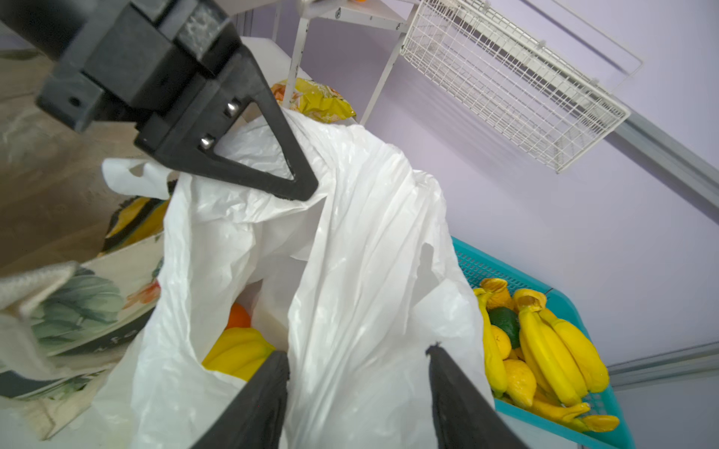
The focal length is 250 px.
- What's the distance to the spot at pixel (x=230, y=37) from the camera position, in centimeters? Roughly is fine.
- About 10 centimeters
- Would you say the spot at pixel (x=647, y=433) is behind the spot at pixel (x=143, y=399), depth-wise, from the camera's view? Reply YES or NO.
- YES
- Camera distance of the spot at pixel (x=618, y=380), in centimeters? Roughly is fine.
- About 53 centimeters
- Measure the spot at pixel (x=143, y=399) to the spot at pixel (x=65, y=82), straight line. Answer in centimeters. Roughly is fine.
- About 11 centimeters
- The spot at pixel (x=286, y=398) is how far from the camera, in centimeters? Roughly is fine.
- About 9 centimeters
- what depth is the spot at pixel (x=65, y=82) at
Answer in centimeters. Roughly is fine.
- About 8 centimeters
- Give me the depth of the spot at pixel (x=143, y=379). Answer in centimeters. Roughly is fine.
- About 9 centimeters
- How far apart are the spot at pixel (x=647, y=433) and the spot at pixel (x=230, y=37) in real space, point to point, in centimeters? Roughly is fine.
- About 81 centimeters
